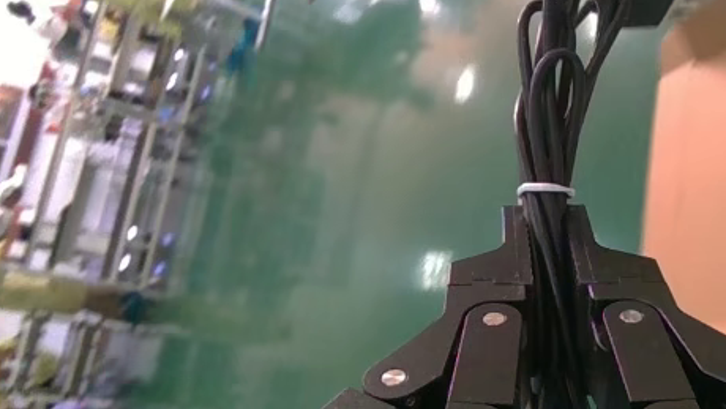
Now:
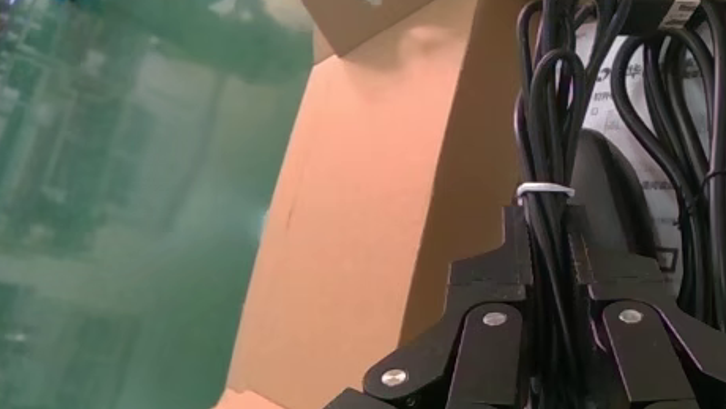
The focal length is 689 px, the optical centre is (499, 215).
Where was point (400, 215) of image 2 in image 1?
out of view
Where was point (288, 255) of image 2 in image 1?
[680, 224]
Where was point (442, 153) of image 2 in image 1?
out of view
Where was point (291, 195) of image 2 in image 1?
[667, 179]
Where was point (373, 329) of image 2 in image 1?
out of view
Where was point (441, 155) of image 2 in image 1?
out of view
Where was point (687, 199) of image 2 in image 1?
out of view
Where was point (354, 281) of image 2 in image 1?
out of view
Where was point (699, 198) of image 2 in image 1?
out of view
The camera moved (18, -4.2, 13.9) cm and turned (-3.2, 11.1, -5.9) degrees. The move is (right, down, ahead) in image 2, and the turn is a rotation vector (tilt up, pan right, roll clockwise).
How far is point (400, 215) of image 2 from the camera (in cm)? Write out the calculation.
Same point in image 1: out of view, so can't triangulate
Estimated depth ≈ 34.2 cm
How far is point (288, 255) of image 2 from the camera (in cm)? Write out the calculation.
Same point in image 1: (680, 224)
Lens distortion: small
With the camera's turn undone = (680, 224) rotated by (3.2, -11.1, 5.9) degrees = (543, 197)
Parallax in x = 543 - 288 = 255 px
Pixels from centre = 543 - 499 = 44 px
Depth = (focal length * move right - pixels from centre * move ahead) / parallax = (689 * 18 - 44 * 13.9) / 255 = (12402 - 611.6) / 255 = 11790.4 / 255 = 46.2 cm
